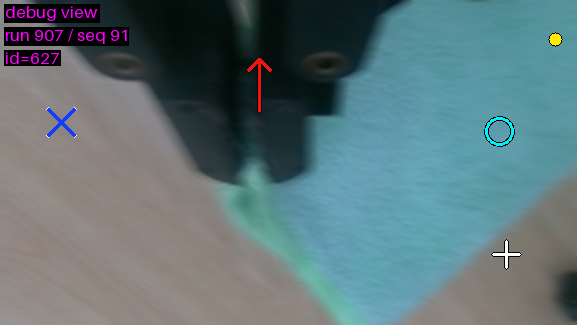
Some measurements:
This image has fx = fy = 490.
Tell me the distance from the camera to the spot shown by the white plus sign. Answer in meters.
roughly 0.205 meters
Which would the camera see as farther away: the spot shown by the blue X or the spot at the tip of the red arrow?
the spot shown by the blue X
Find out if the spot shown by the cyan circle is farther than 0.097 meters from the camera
yes
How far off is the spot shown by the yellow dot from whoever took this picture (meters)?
roughly 0.161 meters
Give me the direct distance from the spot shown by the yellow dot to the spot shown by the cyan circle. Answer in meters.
roughly 0.035 meters
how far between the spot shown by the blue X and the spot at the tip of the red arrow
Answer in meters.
roughly 0.114 meters
